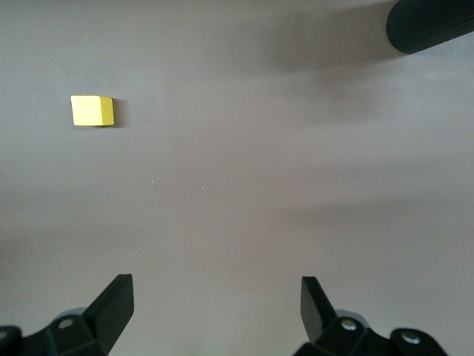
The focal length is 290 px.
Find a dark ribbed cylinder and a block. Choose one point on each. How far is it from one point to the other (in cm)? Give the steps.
Dark ribbed cylinder: at (420, 25), depth ~ 40.5 cm
Block: at (92, 110), depth ~ 47.9 cm
Gap in the image plane ~ 51.5 cm
Depth gap = 47.9 - 40.5 = 7.4 cm
Straight-line distance = sqrt(gap in the image plane**2 + depth gap**2) = sqrt(51.5**2 + 7.4**2) = 52.0 cm
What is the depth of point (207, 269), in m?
0.59
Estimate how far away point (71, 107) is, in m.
0.53
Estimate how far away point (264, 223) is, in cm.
57.1
